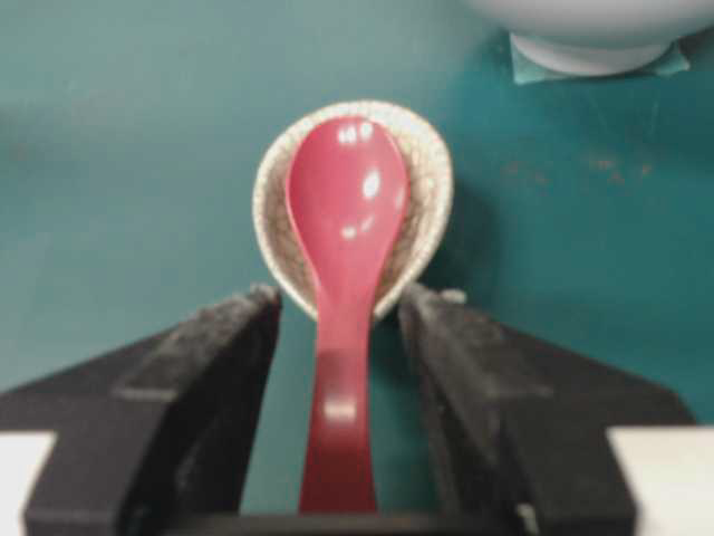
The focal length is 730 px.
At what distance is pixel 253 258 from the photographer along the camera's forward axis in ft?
0.80

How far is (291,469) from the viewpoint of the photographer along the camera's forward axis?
0.20 m

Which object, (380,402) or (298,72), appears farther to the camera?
(298,72)

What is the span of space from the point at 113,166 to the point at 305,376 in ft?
0.41

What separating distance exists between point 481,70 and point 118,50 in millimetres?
164

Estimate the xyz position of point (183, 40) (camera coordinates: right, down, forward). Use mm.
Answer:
(-77, -108, 329)

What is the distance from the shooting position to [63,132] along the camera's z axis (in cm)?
29.8

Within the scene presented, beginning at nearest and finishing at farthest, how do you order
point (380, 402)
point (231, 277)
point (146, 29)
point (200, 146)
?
point (380, 402)
point (231, 277)
point (200, 146)
point (146, 29)

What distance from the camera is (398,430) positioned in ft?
0.65

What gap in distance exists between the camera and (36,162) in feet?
0.95

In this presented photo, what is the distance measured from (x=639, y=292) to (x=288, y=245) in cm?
10.6

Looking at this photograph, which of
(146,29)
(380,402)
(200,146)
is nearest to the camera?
(380,402)

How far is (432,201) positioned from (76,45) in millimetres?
212

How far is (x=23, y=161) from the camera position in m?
0.29

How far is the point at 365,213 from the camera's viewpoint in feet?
0.72

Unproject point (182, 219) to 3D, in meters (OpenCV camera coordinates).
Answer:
(-0.061, -0.021, 0.258)

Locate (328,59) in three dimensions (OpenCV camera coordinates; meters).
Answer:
(-0.010, -0.092, 0.305)

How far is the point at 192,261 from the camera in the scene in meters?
0.25

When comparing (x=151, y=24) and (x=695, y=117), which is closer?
(x=695, y=117)

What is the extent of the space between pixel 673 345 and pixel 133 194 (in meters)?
0.19

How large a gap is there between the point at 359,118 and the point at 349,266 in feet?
0.18

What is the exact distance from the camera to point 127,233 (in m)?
0.26

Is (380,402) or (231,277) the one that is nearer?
(380,402)
